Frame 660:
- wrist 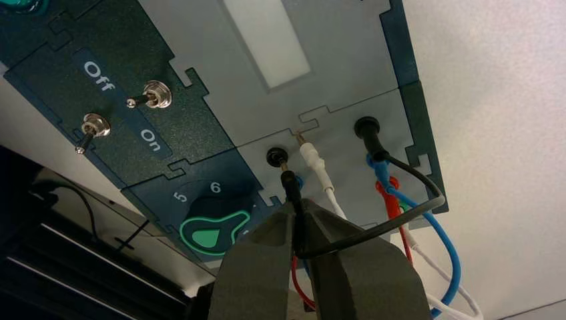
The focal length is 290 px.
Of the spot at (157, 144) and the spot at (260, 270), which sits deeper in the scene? The spot at (157, 144).
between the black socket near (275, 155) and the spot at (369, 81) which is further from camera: The black socket near (275, 155).
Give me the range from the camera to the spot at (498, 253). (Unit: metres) 0.326 m.
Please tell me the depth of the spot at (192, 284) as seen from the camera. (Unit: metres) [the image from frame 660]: 0.572 m.
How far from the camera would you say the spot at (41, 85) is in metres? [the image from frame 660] 0.168 m.
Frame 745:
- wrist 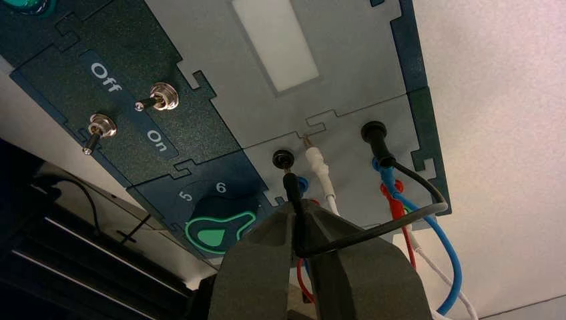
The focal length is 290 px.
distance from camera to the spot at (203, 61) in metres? 0.146 m.
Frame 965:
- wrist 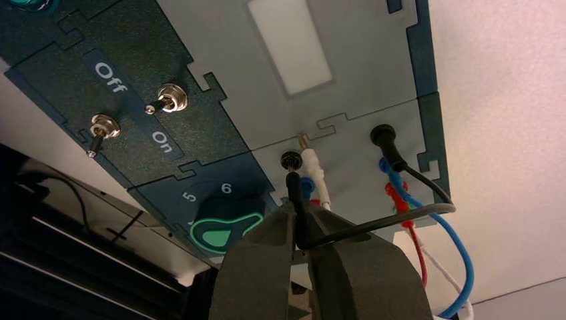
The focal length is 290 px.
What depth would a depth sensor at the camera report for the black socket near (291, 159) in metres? 0.176 m.
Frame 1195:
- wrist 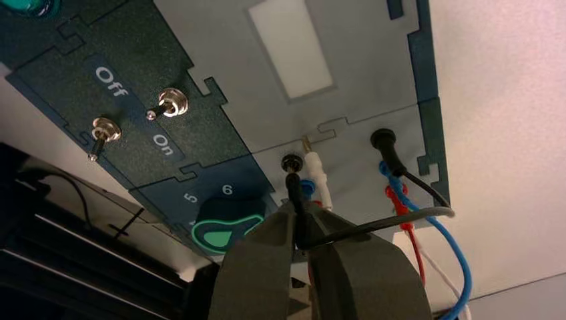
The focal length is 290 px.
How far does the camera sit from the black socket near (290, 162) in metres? 0.177 m.
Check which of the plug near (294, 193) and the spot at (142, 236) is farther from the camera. The spot at (142, 236).
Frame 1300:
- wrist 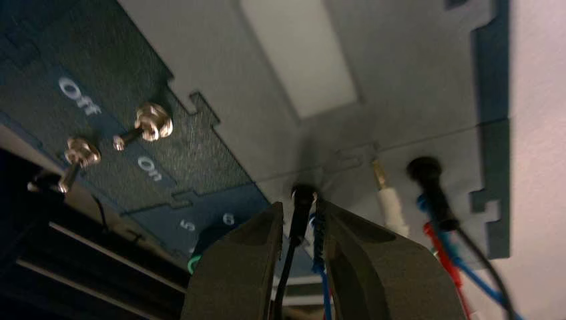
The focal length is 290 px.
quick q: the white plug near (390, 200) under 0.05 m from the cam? No.
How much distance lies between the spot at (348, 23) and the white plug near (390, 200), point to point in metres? 0.071 m.
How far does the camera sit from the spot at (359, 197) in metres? 0.140 m.
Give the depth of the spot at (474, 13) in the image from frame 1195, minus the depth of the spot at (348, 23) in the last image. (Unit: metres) 0.103 m.
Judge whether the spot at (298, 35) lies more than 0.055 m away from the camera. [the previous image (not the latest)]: Yes.
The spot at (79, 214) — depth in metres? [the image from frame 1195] 0.499 m.
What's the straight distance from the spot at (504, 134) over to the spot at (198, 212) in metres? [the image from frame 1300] 0.153 m.
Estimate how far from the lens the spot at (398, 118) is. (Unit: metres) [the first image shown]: 0.152 m.
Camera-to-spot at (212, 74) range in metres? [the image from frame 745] 0.150 m.
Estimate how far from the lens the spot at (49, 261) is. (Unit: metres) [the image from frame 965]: 0.358 m.
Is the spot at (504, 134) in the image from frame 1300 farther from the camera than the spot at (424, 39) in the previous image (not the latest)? No.
